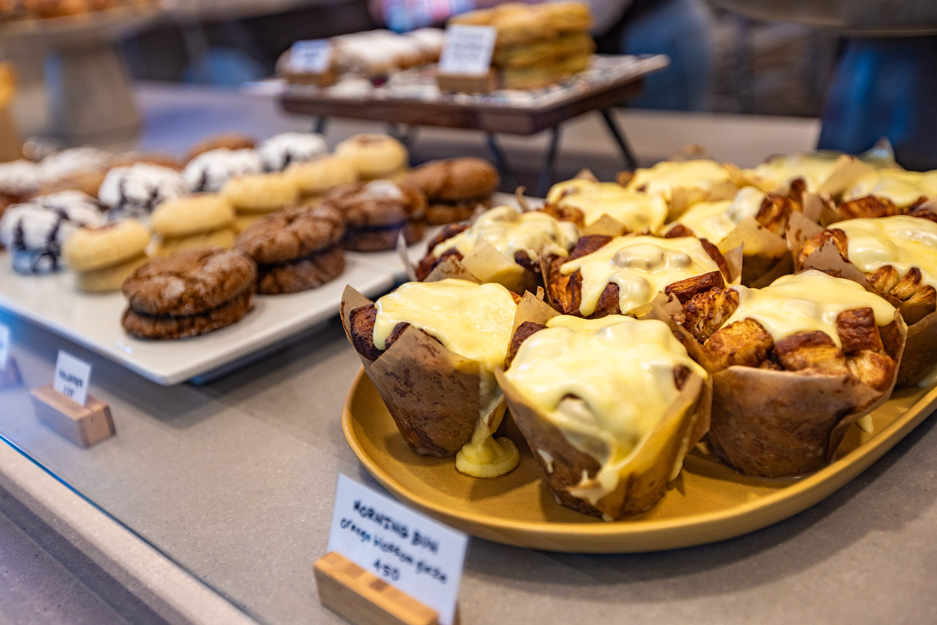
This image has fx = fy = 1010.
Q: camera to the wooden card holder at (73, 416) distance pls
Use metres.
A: The camera is 0.510 m from the wooden card holder at (73, 416).
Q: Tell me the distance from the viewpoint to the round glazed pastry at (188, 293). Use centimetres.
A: Its depth is about 56.3 cm.
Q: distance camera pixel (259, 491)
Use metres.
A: Maybe 0.467 m.
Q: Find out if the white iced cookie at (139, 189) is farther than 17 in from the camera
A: yes
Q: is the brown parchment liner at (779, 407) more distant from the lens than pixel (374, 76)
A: no
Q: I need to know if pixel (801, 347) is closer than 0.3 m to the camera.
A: no
